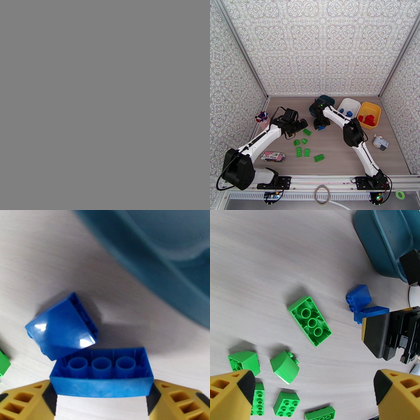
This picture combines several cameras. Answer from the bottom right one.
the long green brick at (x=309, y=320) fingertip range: 0.11 m
